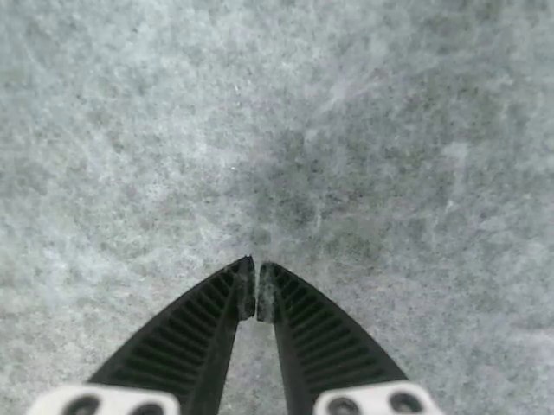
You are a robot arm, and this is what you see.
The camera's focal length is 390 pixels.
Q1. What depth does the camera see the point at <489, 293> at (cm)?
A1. approximately 12.9 cm

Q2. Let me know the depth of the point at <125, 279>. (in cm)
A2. approximately 13.1 cm

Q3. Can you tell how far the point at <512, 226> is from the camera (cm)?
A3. approximately 12.4 cm

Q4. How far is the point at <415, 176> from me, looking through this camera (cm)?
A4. approximately 12.0 cm

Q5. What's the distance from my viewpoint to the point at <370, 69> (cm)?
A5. approximately 11.4 cm

